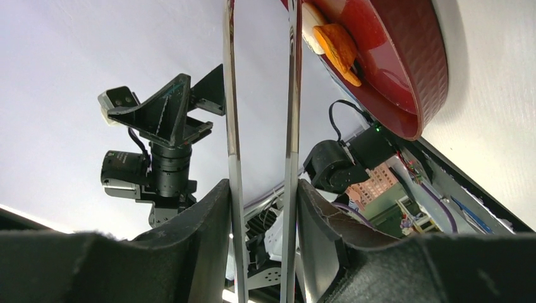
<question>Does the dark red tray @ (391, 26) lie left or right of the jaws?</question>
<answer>right</answer>
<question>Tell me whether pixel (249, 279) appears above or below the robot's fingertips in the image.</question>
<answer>below</answer>
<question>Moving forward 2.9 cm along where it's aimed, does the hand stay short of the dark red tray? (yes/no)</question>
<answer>yes</answer>
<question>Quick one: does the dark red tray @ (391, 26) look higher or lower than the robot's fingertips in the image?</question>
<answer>higher</answer>
